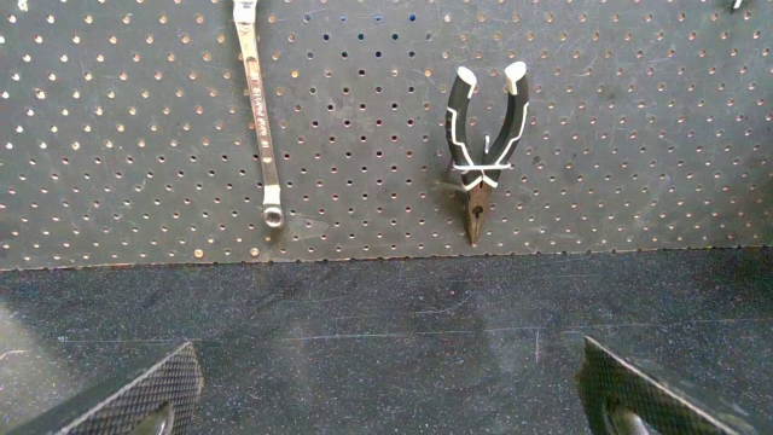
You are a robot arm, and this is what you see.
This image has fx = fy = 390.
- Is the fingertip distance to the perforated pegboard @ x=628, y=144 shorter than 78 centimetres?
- yes
